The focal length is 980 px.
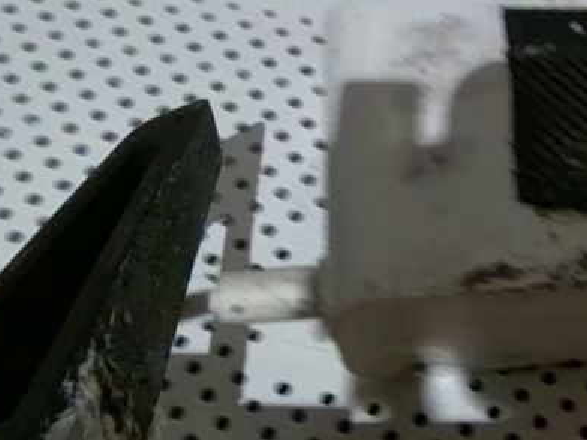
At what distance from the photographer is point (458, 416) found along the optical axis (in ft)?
0.451

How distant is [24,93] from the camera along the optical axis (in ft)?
0.560

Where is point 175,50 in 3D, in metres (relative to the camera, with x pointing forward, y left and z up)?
(0.173, 0.019, 0.029)

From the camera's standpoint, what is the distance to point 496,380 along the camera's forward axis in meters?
0.139

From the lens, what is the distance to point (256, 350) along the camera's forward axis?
0.147 meters

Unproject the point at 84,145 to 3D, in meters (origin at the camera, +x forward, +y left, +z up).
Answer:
(0.164, 0.032, 0.012)

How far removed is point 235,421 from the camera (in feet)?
0.469

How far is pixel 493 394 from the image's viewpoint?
13.8 cm

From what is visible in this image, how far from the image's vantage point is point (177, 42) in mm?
173

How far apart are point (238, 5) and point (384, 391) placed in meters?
0.074

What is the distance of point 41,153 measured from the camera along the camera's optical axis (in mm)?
165

